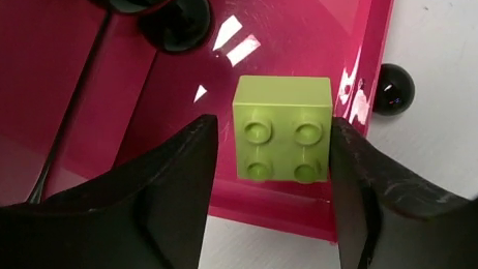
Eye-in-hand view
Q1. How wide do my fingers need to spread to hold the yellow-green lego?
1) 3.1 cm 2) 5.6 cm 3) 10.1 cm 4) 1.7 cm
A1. 1

